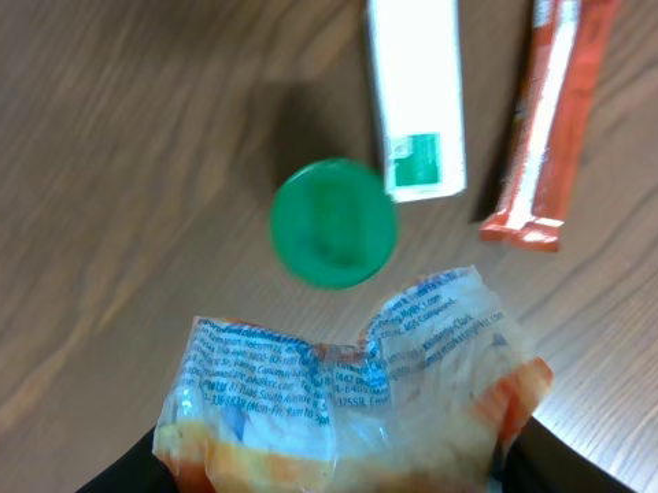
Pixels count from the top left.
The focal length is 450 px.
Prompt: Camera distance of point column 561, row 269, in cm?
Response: Estimated at 31.8 cm.

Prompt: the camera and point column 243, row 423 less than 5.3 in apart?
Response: Yes.

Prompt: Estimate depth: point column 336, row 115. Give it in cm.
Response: Its depth is about 30.1 cm.

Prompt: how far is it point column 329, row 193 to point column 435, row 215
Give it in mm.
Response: Approximately 115 mm.

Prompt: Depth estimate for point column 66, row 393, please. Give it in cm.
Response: Close to 31.5 cm.

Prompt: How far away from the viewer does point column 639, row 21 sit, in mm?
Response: 302 mm, roughly.

